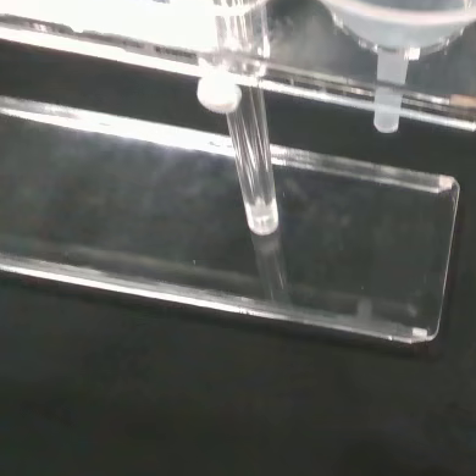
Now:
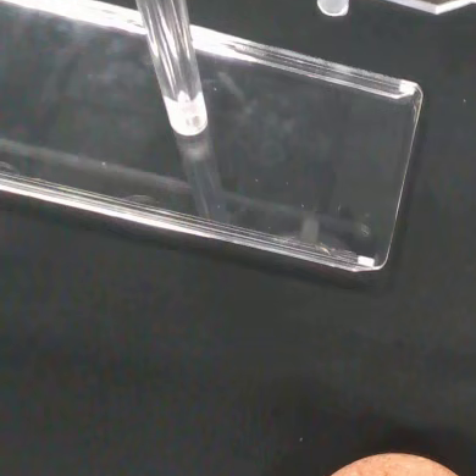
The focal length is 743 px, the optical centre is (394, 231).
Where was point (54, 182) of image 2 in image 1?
[154, 279]
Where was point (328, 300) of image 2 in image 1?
[389, 369]
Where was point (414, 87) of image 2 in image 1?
[451, 181]
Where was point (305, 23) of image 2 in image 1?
[355, 133]
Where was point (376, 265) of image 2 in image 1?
[429, 336]
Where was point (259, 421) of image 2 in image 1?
out of view
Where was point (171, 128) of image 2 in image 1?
[248, 229]
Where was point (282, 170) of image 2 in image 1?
[342, 258]
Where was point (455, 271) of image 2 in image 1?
out of view
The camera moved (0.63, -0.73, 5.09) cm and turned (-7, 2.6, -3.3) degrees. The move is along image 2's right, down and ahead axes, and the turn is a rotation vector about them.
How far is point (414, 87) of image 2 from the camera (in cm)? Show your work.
Match in image 1: (451, 181)
Lens distortion: small
With the camera's turn undone = (451, 181) rotated by (7, -2.6, 3.3) degrees = (423, 91)
Disparity in x = 423 − 414 = 9 px, too small to triangulate
Depth ≈ 35.9 cm
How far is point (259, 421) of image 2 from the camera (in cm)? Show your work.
Match in image 1: out of view, so can't triangulate
Depth ≈ 29.6 cm
